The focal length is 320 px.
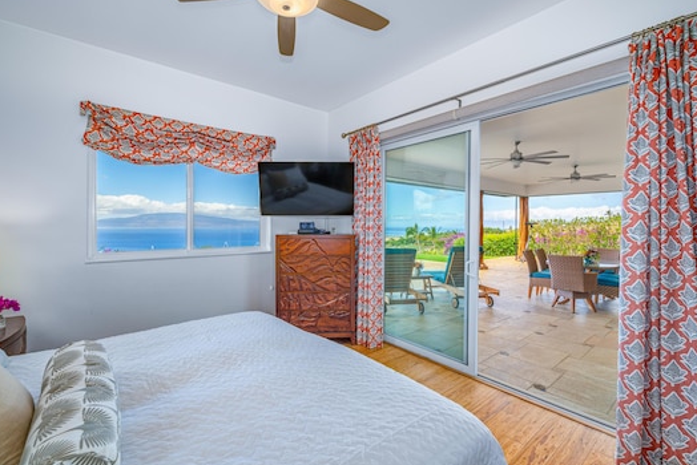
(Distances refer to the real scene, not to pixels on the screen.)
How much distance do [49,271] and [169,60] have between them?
2.05 m

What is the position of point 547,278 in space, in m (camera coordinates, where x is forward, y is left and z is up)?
(5.16, -3.23, -0.77)

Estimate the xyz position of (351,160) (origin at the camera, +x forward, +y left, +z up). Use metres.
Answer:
(3.67, -0.04, 0.80)

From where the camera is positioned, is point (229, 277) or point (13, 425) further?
point (229, 277)

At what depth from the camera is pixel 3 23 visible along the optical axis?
244 centimetres

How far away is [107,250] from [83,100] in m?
1.26

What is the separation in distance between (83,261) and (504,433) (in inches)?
135

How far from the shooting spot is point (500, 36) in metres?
2.48

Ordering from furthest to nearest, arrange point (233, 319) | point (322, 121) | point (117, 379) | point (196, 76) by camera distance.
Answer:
point (322, 121) > point (196, 76) > point (233, 319) > point (117, 379)

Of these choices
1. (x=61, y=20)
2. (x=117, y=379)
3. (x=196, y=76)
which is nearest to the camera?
(x=117, y=379)

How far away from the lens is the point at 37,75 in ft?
8.36

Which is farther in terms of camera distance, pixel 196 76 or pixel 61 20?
pixel 196 76

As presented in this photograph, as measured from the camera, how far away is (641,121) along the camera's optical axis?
1691mm

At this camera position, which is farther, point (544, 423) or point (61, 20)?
point (61, 20)

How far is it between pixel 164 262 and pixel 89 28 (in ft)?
6.32

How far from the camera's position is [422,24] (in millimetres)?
2426

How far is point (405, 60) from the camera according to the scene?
2.94 m

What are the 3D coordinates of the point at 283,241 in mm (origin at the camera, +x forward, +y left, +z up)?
(3358, 669, -105)

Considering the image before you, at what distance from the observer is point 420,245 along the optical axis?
10.9 feet

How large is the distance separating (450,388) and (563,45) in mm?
2561

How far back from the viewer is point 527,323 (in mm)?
4080

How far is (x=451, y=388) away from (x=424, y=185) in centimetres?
184

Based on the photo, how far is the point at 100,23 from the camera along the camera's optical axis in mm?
2460
